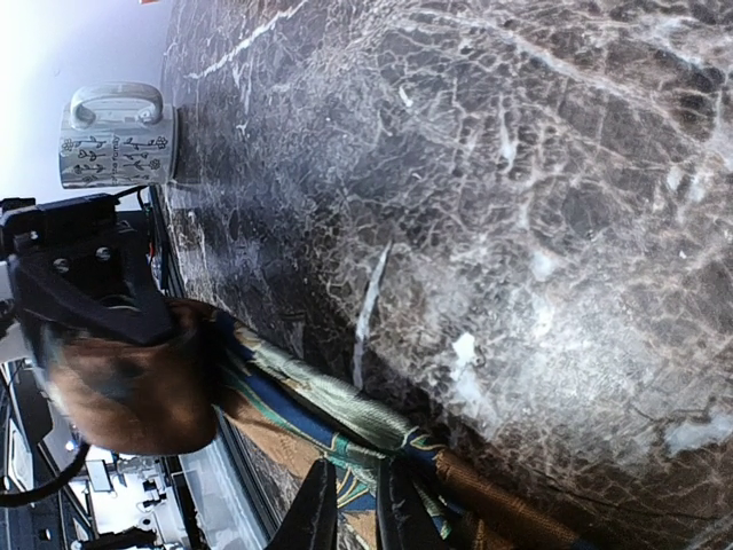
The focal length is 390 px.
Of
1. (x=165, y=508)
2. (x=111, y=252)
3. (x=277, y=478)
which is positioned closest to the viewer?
(x=111, y=252)

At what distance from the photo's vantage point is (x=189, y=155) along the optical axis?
11.60 inches

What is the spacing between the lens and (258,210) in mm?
166

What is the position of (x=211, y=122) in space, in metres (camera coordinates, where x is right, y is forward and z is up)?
(-0.095, 0.233, 0.101)

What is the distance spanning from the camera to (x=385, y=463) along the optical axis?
0.282 feet

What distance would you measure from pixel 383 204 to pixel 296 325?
0.066m

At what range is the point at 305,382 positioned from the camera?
4.44 inches

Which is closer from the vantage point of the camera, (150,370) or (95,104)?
(150,370)

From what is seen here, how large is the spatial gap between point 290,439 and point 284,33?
15.2cm

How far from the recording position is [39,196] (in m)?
0.514

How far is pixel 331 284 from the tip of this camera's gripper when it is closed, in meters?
0.055

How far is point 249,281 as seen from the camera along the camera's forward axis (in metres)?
0.182

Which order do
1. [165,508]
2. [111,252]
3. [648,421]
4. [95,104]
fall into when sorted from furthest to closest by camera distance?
[165,508] → [95,104] → [111,252] → [648,421]

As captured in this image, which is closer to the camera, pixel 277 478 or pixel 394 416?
pixel 394 416

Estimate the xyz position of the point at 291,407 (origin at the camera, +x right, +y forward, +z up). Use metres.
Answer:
(-0.020, 0.117, -0.041)

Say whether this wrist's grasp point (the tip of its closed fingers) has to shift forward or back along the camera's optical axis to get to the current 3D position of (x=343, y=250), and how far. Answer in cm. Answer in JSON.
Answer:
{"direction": "forward", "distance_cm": 1.7}

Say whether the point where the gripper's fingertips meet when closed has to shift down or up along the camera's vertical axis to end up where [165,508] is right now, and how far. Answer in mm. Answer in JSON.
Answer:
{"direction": "down", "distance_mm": 529}

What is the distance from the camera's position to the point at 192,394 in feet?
0.379

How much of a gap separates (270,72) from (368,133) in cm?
8.0

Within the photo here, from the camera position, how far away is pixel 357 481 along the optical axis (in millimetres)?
90

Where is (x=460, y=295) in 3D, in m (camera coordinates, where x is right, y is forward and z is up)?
(0.021, 0.076, -0.004)

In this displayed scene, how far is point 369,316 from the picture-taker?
104 mm

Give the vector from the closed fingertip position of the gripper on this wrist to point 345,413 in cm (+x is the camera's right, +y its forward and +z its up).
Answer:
(-0.3, 1.0, 1.4)

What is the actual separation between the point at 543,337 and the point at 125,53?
2.320 feet

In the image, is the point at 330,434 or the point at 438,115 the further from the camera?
the point at 330,434

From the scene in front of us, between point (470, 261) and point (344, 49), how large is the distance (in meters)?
0.074

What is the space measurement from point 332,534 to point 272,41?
173 millimetres
